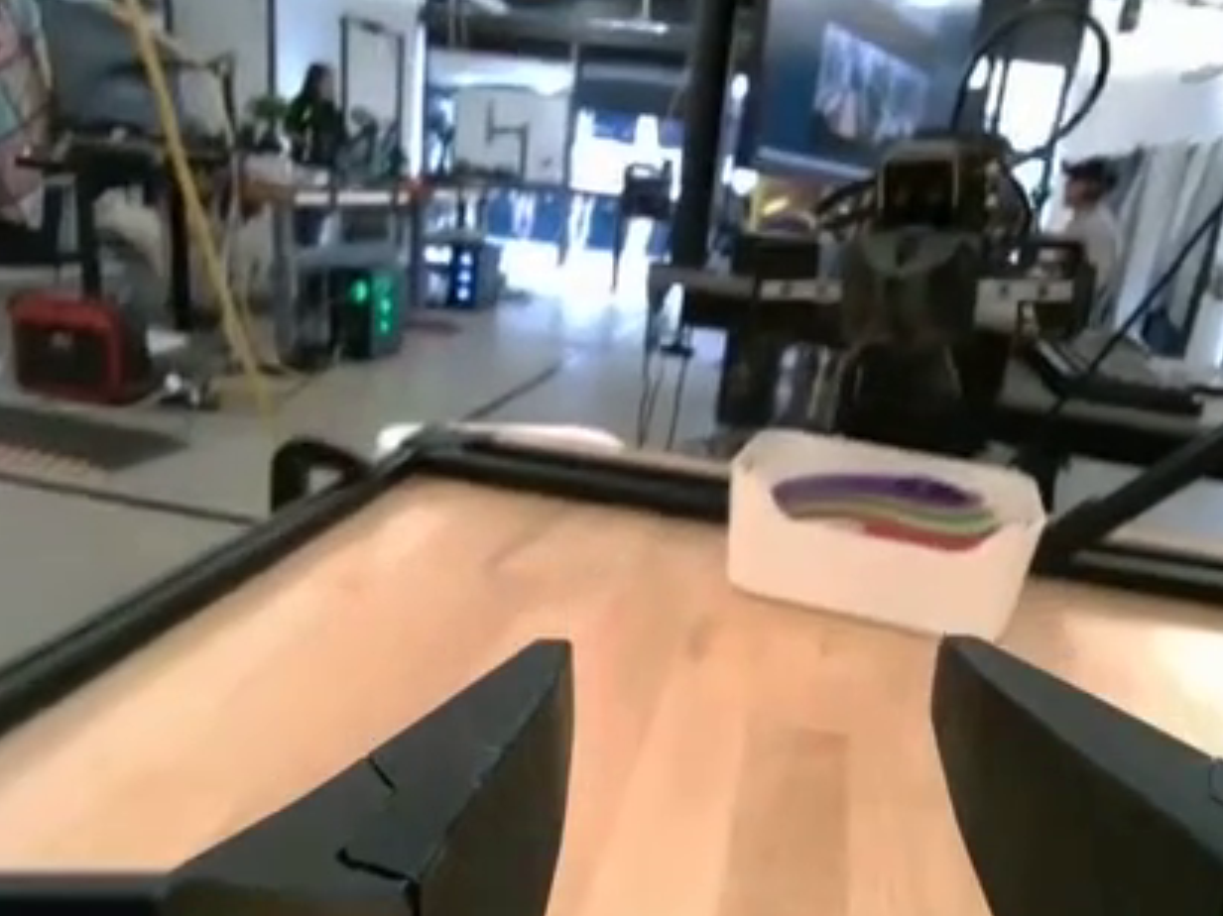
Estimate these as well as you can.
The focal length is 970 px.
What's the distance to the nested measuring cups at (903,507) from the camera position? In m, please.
around 0.617 meters
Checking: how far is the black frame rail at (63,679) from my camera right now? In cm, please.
around 42.6 centimeters
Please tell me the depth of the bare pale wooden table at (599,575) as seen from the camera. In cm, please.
around 63.0 centimeters
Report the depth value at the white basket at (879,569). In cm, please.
around 58.8 centimeters
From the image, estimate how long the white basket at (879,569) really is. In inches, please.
around 7.2 inches
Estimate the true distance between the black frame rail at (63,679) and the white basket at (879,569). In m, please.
around 0.431 meters
